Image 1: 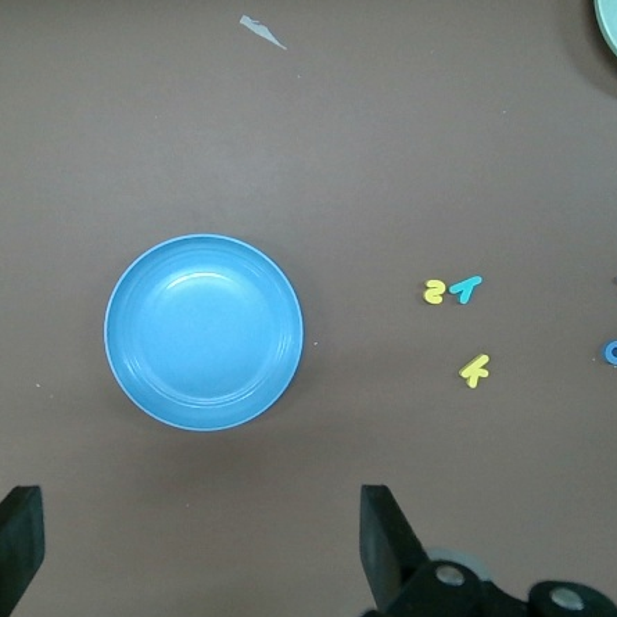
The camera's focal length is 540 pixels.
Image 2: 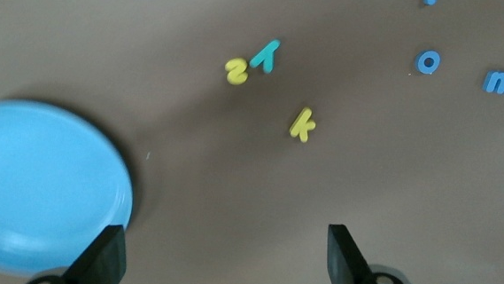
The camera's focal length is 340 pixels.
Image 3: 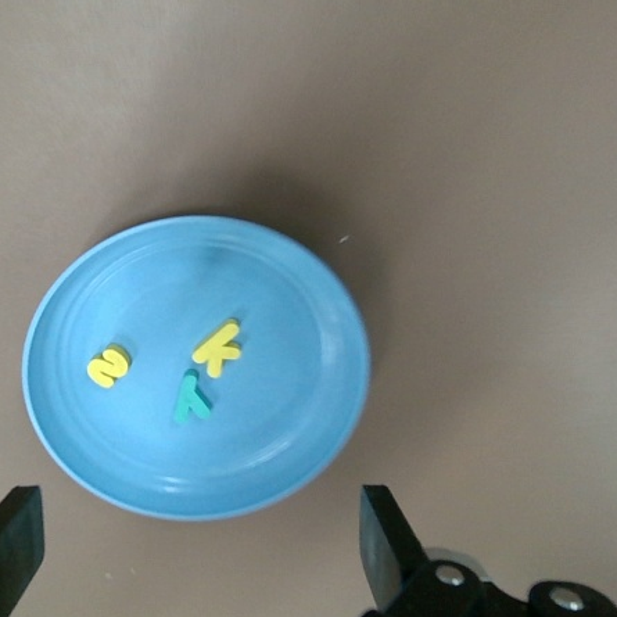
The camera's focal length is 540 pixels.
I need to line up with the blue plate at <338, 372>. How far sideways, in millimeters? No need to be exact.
right: 72

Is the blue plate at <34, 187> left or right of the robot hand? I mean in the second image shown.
left

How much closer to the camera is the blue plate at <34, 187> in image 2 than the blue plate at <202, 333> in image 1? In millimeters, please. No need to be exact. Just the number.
194

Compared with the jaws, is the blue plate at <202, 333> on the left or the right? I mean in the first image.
left

